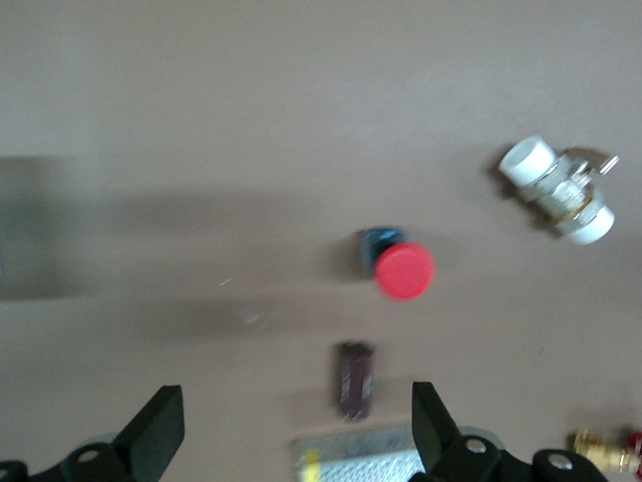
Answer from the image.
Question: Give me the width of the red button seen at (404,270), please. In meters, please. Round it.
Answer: approx. 0.04 meters

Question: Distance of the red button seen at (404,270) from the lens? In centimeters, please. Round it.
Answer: approx. 26 centimeters

